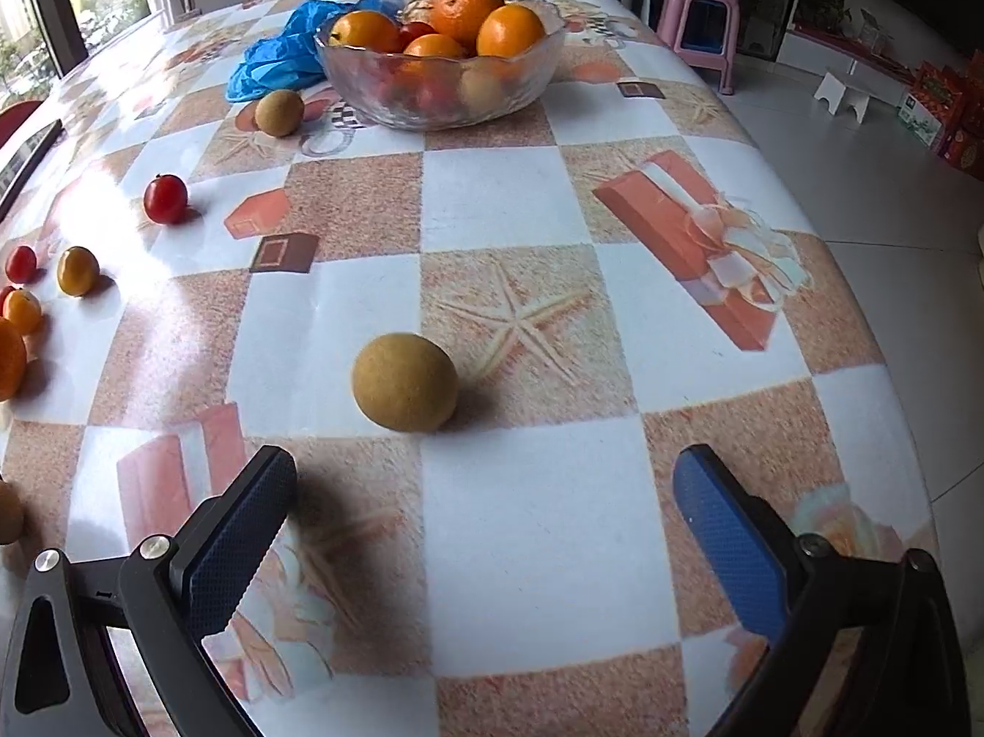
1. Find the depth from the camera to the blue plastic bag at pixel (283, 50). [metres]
0.226 m.
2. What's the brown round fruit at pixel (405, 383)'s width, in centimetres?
2.7 cm.
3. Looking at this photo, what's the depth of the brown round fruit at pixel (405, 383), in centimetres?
10.5 cm.
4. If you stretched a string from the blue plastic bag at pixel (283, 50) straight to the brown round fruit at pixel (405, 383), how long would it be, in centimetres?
24.7 cm.
